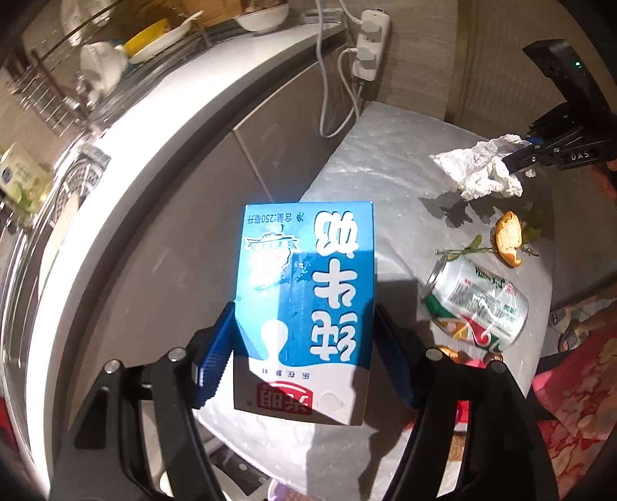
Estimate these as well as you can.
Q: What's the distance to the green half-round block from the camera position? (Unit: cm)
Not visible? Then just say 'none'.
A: none
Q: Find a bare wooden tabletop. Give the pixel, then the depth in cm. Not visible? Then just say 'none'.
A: none
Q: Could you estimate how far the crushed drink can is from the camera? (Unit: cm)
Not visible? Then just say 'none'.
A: 16.5 cm
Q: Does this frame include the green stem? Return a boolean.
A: True
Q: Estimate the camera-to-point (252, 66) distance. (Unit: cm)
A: 23.3 cm
